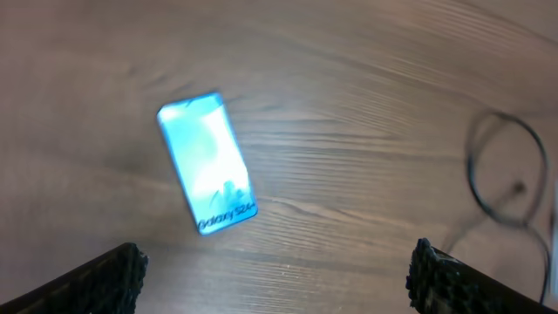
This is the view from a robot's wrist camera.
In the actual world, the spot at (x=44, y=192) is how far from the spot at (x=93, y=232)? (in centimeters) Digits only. 6.4
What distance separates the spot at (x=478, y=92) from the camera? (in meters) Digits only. 0.476
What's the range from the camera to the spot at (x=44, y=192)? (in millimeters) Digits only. 296
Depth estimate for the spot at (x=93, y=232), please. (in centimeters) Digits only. 30.8
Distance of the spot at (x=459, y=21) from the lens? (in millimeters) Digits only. 471
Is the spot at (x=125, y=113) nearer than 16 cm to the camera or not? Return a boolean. False
